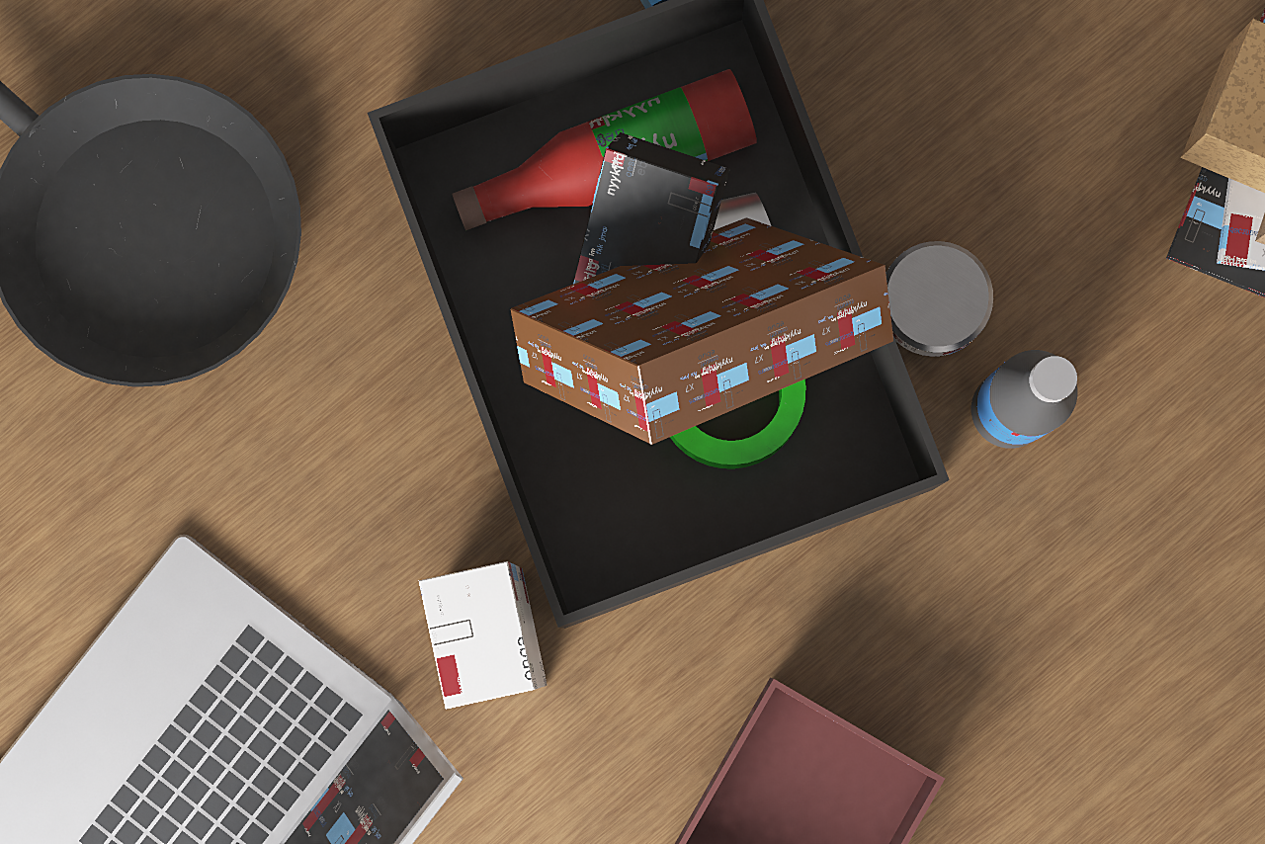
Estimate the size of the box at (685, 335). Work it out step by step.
Real size ≈ 25.1 cm
Edge pixels: (542, 391), (877, 262)
Size in pixels = sqrt((877 - 542)^2 + (391 - 262)^2) = 359 px
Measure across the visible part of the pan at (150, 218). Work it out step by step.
Real size ≈ 23.9 cm
Edge pixels: (150, 74), (150, 385)
Size in pixels = 385 - 74 = 311 px
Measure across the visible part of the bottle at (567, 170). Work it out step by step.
Real size ≈ 23.0 cm
Edge pixels: (459, 211), (745, 104)
Size in pixels = sqrt((745 - 459)^2 + (211 - 104)^2) = 305 px
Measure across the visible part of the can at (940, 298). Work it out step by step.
Real size ≈ 8.6 cm
Edge pixels: (934, 241), (947, 354)
Size in pixels = sqrt((947 - 934)^2 + (354 - 241)^2) = 114 px
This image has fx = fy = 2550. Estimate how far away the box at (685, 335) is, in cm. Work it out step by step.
Distance from the camera = focal length * real size / size in pixels = 2550 * 25.1 / 359 = 178.3 cm
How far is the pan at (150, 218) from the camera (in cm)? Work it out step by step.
Distance from the camera = focal length * real size / size in pixels = 2550 * 23.9 / 311 = 196.0 cm
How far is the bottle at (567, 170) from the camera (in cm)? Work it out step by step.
Distance from the camera = focal length * real size / size in pixels = 2550 * 23.0 / 305 = 192.3 cm
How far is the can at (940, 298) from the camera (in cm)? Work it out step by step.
Distance from the camera = focal length * real size / size in pixels = 2550 * 8.6 / 114 = 192.4 cm
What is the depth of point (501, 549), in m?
1.95
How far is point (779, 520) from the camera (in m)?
1.95
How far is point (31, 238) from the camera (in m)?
1.97
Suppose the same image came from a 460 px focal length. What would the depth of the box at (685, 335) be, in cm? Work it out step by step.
Distance from the camera = focal length * real size / size in pixels = 460 * 25.1 / 359 = 32.2 cm
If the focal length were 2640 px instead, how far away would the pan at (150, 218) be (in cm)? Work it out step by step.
Distance from the camera = focal length * real size / size in pixels = 2640 * 23.9 / 311 = 202.9 cm
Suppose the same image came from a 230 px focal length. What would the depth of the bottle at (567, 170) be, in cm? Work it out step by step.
Distance from the camera = focal length * real size / size in pixels = 230 * 23.0 / 305 = 17.3 cm
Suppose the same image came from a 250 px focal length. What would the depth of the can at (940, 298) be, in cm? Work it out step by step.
Distance from the camera = focal length * real size / size in pixels = 250 * 8.6 / 114 = 18.9 cm
